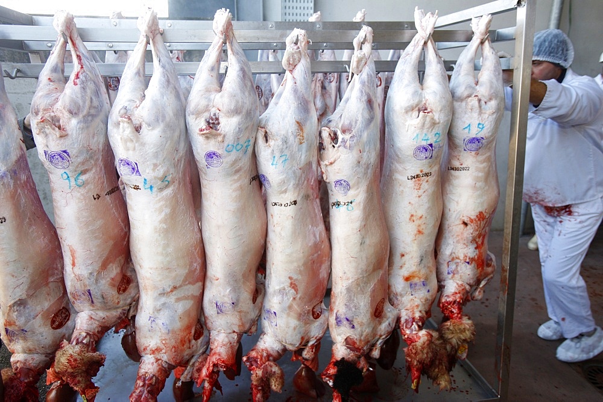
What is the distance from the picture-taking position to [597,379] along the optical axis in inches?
119

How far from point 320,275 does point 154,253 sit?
0.74 m

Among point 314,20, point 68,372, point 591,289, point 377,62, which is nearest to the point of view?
point 68,372

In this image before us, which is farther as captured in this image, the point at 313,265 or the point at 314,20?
the point at 314,20

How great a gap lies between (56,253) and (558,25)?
604 cm

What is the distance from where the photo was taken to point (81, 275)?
1715mm

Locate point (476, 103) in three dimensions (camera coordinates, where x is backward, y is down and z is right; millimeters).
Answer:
(-1830, -443, 793)

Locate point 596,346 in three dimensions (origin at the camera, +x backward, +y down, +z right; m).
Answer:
(-3.21, 1.16, 2.34)

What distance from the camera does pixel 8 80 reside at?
12.8 feet

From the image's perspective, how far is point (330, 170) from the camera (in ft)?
5.67

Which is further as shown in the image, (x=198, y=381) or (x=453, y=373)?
(x=453, y=373)

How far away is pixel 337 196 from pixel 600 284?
425cm

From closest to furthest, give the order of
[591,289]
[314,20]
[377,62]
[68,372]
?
[68,372] → [377,62] → [314,20] → [591,289]

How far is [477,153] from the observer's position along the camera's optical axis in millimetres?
1928

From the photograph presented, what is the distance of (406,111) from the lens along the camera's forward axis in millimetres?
1755

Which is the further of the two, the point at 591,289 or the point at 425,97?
the point at 591,289

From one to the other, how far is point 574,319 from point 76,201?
11.7 feet

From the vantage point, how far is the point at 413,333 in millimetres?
1952

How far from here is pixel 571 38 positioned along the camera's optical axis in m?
5.34

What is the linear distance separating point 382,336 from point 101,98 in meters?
1.68

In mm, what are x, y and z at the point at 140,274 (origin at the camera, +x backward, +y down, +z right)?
(-1749, 319, -698)

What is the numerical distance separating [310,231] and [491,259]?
1.09 metres

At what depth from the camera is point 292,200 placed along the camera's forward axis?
1725 millimetres
